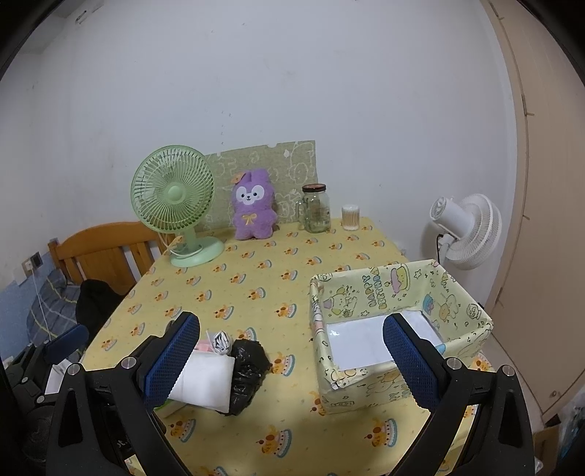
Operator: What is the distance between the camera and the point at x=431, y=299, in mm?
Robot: About 287 mm from the camera.
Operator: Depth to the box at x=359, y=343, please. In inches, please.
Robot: The depth is 11.3 in.
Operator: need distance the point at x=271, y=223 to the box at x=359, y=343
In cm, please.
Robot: My estimate is 48.0 cm.
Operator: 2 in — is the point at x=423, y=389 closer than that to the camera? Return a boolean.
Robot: false
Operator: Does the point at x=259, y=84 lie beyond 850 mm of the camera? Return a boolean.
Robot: false
